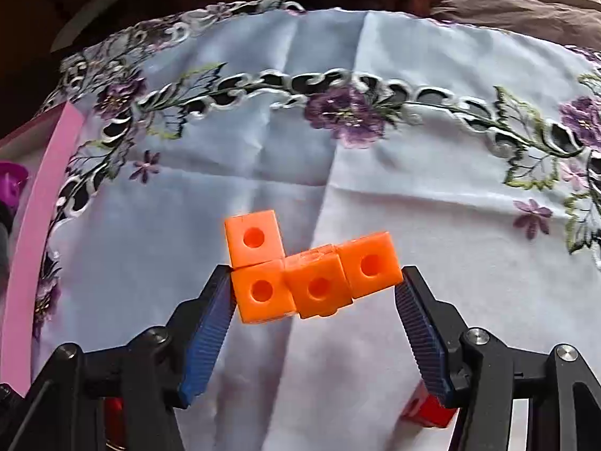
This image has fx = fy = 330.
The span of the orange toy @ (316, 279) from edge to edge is 1.8 centimeters.
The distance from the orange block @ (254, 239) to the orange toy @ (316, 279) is 2.8 centimeters.
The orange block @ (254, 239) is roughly 1.9 centimeters across.
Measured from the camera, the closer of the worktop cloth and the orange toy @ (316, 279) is the orange toy.
